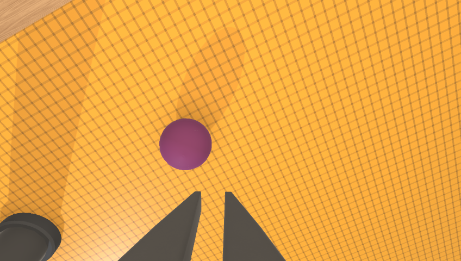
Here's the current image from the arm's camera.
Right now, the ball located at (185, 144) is 12.5 cm from the gripper tips.
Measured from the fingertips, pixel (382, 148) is 32.7 cm away.
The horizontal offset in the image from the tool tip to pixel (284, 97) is 8.7 cm right.
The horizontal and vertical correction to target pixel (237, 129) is 2.3 cm right and 1.2 cm up.
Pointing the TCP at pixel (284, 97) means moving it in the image up.
